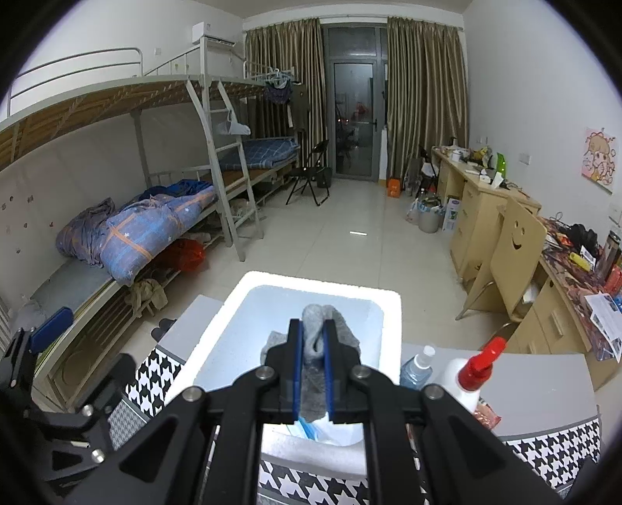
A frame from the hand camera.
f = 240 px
Operator: What's the depth to the open white foam box near (391, 310)?
a) 0.10 meters b) 0.46 meters c) 0.22 meters d) 0.05 meters
Robot: c
Operator: Based on this photo, what's the distance between point (448, 297) and the chair near (509, 248)?
a) 0.43 meters b) 0.75 meters c) 1.29 meters
Robot: b
Operator: Is the grey cloth near (317, 333) nearer the camera than point (350, 121), or is it the reverse?
a) point (350, 121) b) the grey cloth near (317, 333)
Robot: b
Operator: Looking at this photo, what's the depth of the blue bottle near (416, 370)?
a) 0.23 meters b) 0.41 meters
Robot: a
Operator: Which is farther out, the chair near (509, 248) or point (448, 297)?
a) the chair near (509, 248) b) point (448, 297)
Robot: b
Operator: Find the distance between point (362, 202) and the camera.
a) 2.83 meters b) 10.38 meters c) 19.89 meters d) 5.42 meters
Robot: a
Operator: The blue bottle near (416, 370) and the open white foam box near (391, 310): distance?
a) 0.15 meters b) 0.08 meters
Robot: b
Operator: If you stretched a string from point (350, 121) straight to the grey cloth near (317, 333), how long would it be?
a) 6.76 meters b) 3.76 meters
Robot: b
